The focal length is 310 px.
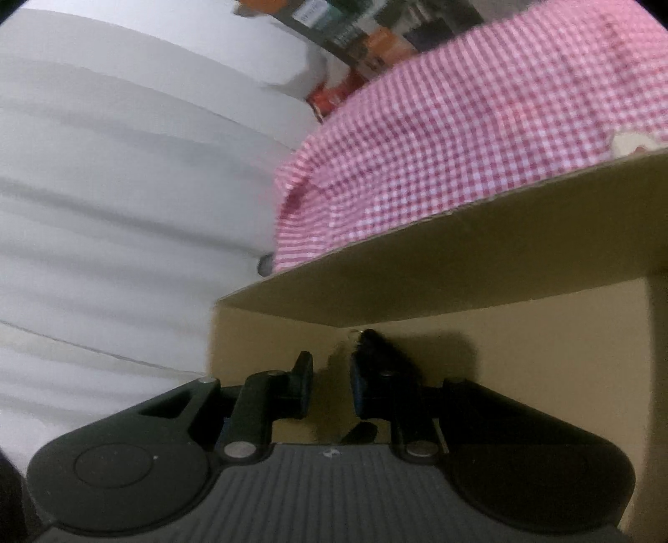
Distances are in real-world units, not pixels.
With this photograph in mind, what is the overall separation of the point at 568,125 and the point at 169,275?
1.146 metres

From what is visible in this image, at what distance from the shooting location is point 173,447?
0.052 m

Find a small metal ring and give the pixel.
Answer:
[355,331]

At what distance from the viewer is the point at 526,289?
0.129 meters

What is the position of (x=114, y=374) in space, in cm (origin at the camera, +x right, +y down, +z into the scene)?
(-71.3, 29.6, 80.8)

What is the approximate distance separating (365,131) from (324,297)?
6.65 inches

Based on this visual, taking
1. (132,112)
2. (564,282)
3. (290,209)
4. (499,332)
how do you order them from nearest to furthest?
(564,282) → (499,332) → (290,209) → (132,112)

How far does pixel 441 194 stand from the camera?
0.208 m

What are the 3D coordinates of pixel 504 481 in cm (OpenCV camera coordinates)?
(3.1, 3.5, 4.2)

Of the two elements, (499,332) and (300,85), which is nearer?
(499,332)

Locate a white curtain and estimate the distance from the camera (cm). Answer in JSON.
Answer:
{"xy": [125, 166], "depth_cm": 87.0}

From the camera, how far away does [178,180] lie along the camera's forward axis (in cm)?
101.6

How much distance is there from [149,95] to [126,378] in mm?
1050

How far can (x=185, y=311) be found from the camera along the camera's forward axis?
3.412ft

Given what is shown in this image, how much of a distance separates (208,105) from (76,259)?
0.789 m

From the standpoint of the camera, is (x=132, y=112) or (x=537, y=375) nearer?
(x=537, y=375)

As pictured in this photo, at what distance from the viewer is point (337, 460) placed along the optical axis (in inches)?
2.10

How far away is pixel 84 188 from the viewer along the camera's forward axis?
0.775 metres

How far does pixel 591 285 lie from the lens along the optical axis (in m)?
0.115
